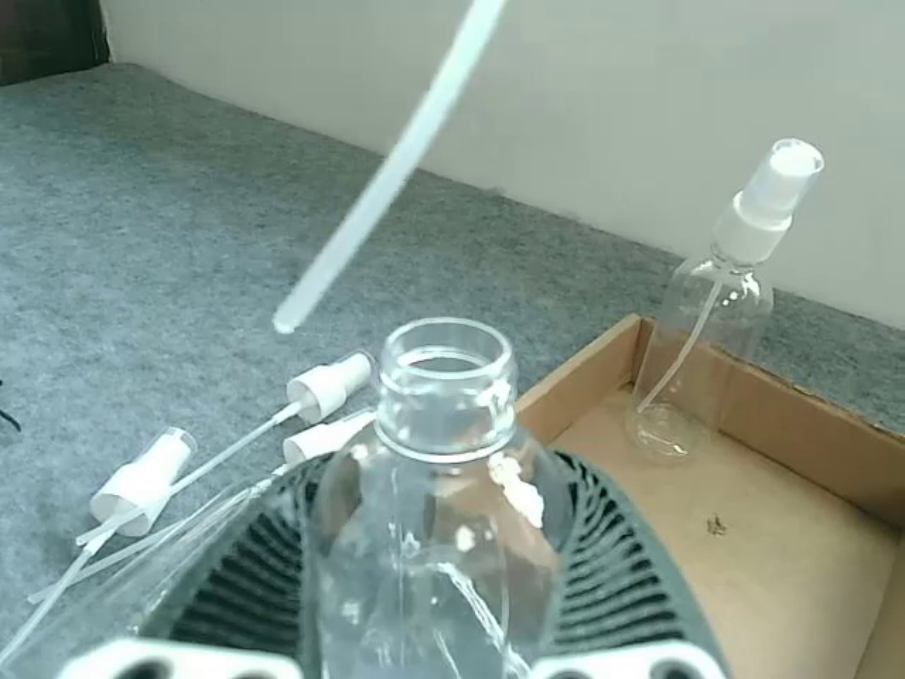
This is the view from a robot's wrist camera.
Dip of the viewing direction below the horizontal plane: 38°
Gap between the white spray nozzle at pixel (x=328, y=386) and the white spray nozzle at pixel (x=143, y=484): 4.3 cm
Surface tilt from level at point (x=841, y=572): 1°
